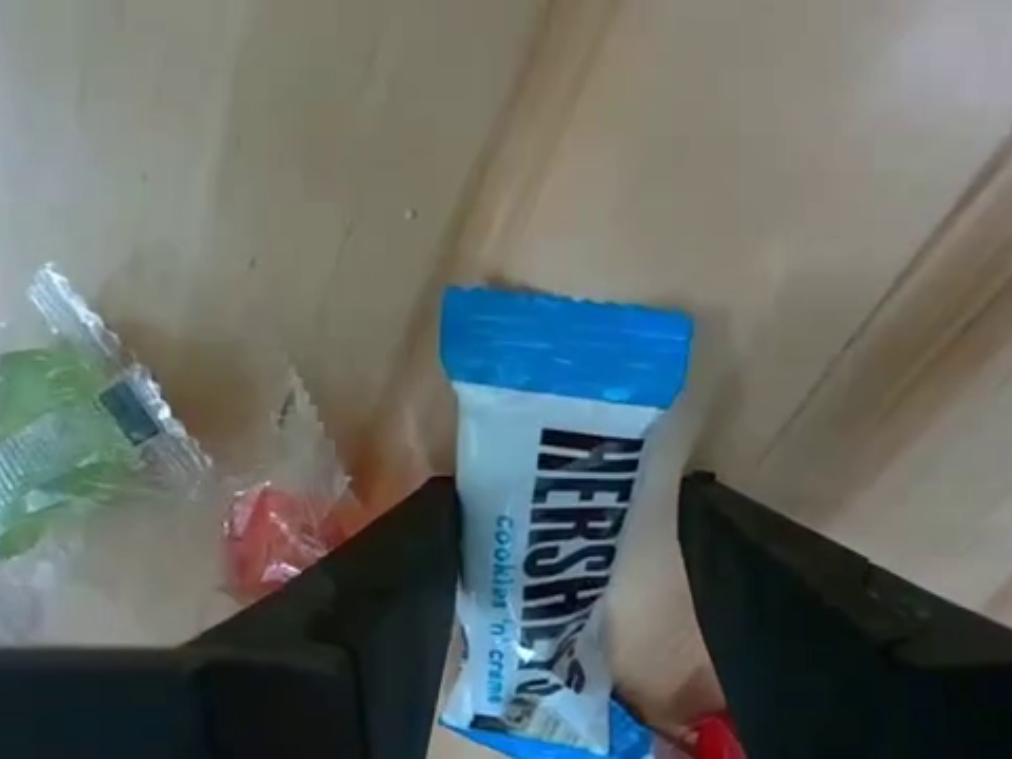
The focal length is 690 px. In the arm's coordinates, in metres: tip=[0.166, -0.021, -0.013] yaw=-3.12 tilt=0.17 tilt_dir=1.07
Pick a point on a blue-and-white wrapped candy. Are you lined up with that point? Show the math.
Blue-and-white wrapped candy: pixel (566, 507)
Where the gripper would land: (572, 505)
Offset right in the picture ≈ -0.002 m
Offset up in the picture ≈ 0.005 m
Picture right, in the arm's axes = (cos(yaw), sin(yaw)) = (cos(-3.12), sin(-3.12)) = (-1.000, -0.022)
Picture up, in the arm's axes = (-sin(yaw), cos(yaw)) = (0.022, -1.000)
Move = offset right × picture right + offset up × picture up = -0.002 × (-1.000, -0.022) + 0.005 × (0.022, -1.000) = (0.002, -0.005) m
Target = tip + move = (0.166, -0.021) + (0.002, -0.005) = (0.168, -0.026) m
Length of the move = √(0.002² + (-0.005)²) = 0.005 m
Lined up (within 0.02 m)? 0.005 < 0.02, so yes
